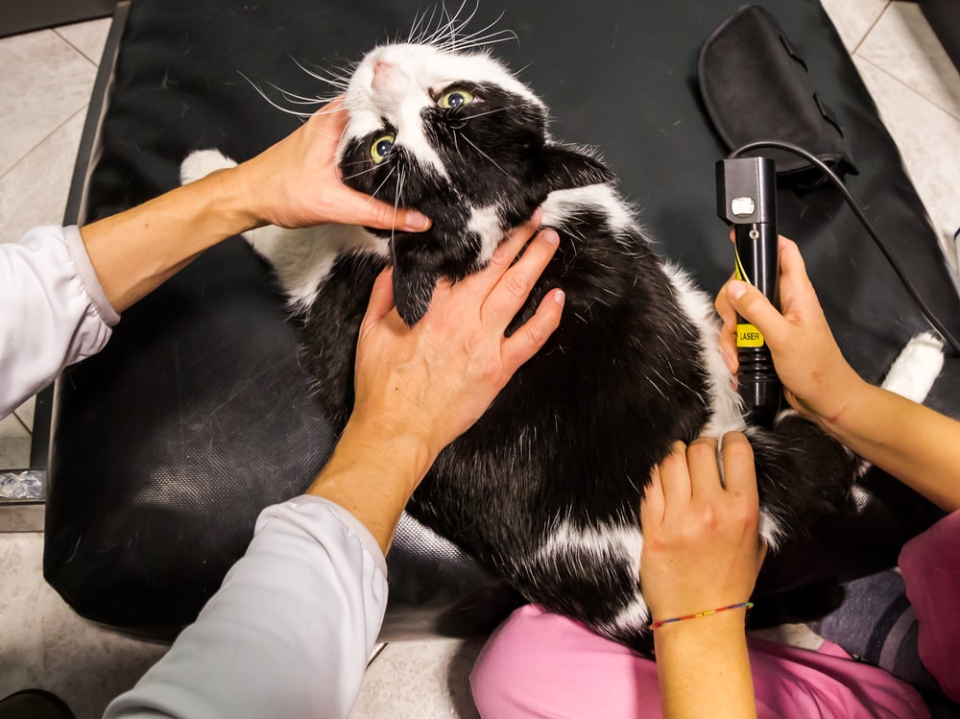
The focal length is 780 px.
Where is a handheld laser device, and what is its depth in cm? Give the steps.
Position in the image: (753, 269)
Edge pixels: (747, 157), (762, 424)
Size in the image = sqrt((762 - 747)**2 + (424 - 157)**2) = 267 px
Physical size ~ 17.3 cm
Distance from the camera = focal length * physical size / size in the image = 780 * 17.3 / 267 = 50.5 cm
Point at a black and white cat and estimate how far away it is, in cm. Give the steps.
Position in the image: (586, 370)
Edge pixels: (349, 82), (770, 542)
Size in the image = sqrt((770 - 349)**2 + (542 - 82)**2) = 624 px
Physical size ~ 40.7 cm
Distance from the camera = focal length * physical size / size in the image = 780 * 40.7 / 624 = 50.9 cm
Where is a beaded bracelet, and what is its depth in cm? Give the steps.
Position in the image: (702, 614)
Edge pixels: (650, 626), (753, 603)
Size in the image = sqrt((753 - 650)**2 + (626 - 603)**2) = 106 px
Physical size ~ 6.5 cm
Distance from the camera = focal length * physical size / size in the image = 780 * 6.5 / 106 = 47.8 cm
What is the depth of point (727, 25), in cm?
62.9
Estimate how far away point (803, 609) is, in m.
0.600
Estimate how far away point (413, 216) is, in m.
0.491
